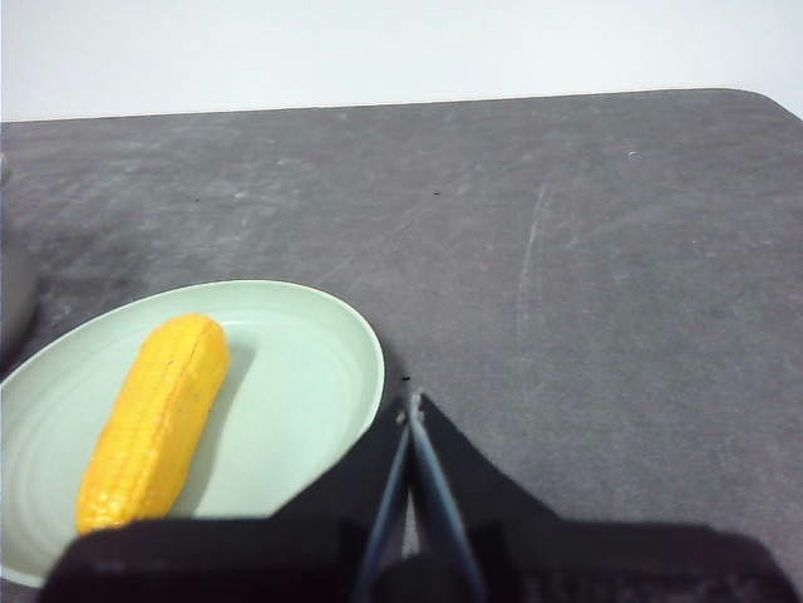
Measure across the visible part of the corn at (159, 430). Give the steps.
Actual size ≈ 3.9 cm
Edges: (112, 412), (196, 445)
Size in pixels = √((196 − 112)² + (445 − 412)²) = 90 px
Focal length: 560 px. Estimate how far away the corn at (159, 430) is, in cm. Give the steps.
Distance from the camera = focal length × actual size ÷ size in pixels = 560 × 3.9 ÷ 90 = 24.3 cm
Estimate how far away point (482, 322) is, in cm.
34.9
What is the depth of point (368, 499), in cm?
8.4
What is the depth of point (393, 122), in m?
0.689
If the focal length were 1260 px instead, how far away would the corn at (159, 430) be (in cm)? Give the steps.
Distance from the camera = focal length × actual size ÷ size in pixels = 1260 × 3.9 ÷ 90 = 54.6 cm
